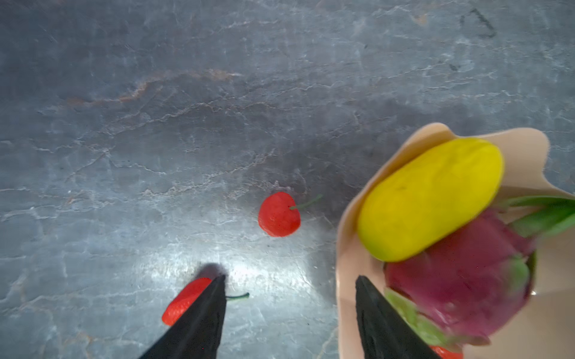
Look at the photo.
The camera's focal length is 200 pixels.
If the red berry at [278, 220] is nudged a bit to the right in the camera view, does the horizontal gap between it and the dragon fruit at [458, 289] shrink? -> yes
Suppose the gripper picks items starting from the bottom of the frame and working up. Which of the red berry or the dragon fruit at [458, 289] does it pick second? -> the red berry
Were the dragon fruit at [458, 289] moved across to the gripper's other side, would it appear left of the gripper in the image? -> yes
If a reach ended at the yellow ridged fruit at [434, 195] instead of the red berry, which way must the arm go to fix it, right or left? -> left
Moving the yellow ridged fruit at [434, 195] which way, right or left, would make it less off-centre in the picture? -> left
If you spun the picture half a turn, which of the yellow ridged fruit at [434, 195] or the dragon fruit at [458, 289] would sit higher in the frame? -> the dragon fruit
